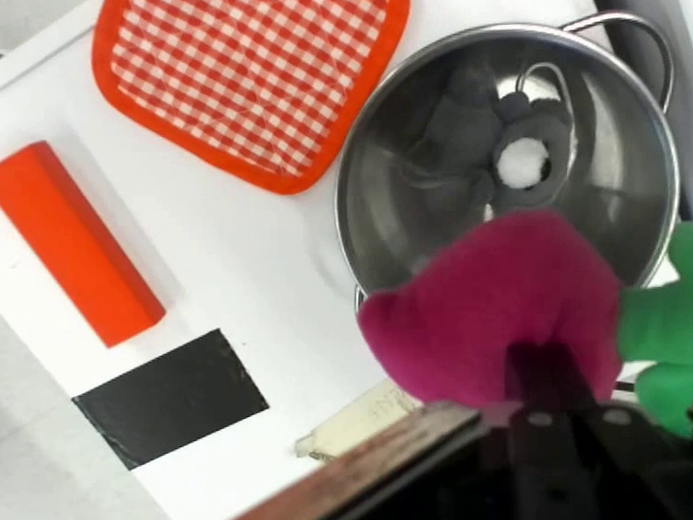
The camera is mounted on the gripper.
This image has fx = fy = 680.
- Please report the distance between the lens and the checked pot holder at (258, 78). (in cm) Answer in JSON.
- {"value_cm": 28.2}
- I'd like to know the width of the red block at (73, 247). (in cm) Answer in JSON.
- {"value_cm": 3.2}
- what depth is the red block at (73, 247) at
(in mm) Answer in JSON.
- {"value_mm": 299}
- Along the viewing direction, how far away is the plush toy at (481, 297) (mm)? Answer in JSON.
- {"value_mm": 163}
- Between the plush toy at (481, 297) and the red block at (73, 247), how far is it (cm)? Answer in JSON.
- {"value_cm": 21.8}
